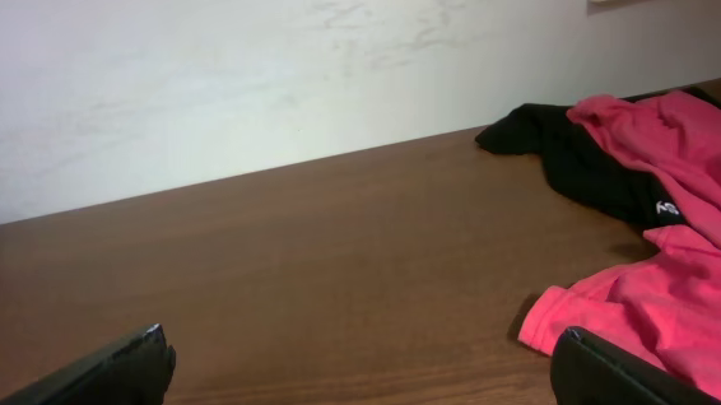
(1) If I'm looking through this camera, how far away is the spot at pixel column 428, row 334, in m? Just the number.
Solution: 0.306
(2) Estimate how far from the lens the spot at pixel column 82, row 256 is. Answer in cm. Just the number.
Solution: 51.5
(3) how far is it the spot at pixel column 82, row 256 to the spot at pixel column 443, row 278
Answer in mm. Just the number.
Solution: 449
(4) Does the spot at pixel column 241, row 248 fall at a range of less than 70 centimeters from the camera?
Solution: yes
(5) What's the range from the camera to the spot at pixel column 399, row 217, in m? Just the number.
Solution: 0.446
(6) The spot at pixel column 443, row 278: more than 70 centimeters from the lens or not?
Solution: no
